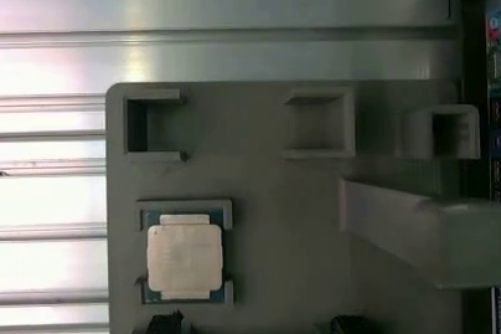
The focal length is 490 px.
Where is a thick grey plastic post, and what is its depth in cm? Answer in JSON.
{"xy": [454, 242], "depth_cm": 16.1}
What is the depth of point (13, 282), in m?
0.299
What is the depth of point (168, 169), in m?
0.295
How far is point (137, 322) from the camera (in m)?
0.293
